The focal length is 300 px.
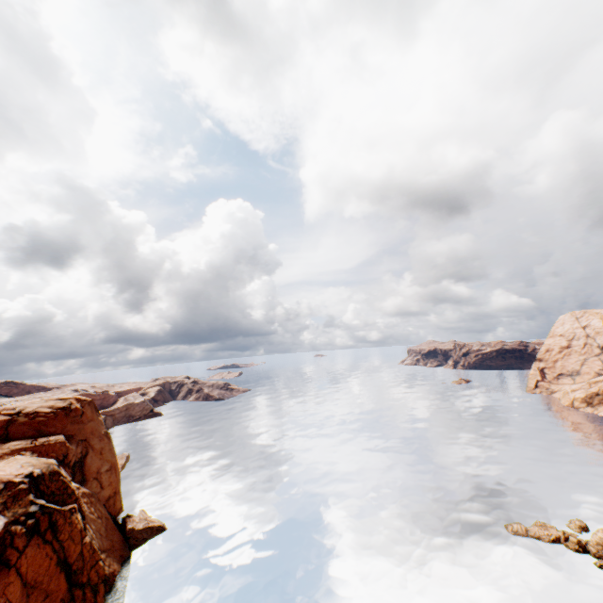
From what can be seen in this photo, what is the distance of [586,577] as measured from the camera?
30.2m

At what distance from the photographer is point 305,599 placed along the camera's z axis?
3028 centimetres

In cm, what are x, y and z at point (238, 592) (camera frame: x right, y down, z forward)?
(-662, 3071, 3186)

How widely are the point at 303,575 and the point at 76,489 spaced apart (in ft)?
95.3

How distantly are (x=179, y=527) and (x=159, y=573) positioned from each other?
29.3 feet

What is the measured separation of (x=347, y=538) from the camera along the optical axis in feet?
127

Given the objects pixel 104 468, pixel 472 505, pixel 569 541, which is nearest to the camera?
pixel 569 541

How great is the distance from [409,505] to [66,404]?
178ft

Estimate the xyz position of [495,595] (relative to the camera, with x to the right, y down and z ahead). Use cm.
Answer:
(1863, 2834, 2902)

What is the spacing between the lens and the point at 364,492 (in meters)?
49.7

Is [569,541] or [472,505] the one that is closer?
[569,541]

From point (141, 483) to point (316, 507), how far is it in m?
36.6

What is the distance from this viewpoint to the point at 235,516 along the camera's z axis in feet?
150

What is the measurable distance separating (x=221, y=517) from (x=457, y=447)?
49.6 m

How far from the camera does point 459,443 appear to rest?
66938 mm

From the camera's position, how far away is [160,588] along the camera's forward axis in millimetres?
33188

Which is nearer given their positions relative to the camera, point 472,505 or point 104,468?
point 472,505

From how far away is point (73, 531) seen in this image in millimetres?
28516

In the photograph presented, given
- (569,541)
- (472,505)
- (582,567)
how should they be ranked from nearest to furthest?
(582,567)
(569,541)
(472,505)

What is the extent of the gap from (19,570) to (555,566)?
1953 inches

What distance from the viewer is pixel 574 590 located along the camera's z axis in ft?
94.9

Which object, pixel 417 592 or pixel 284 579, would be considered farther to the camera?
pixel 284 579

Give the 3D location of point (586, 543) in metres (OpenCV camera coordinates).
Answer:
(32.02, 27.15, 33.88)
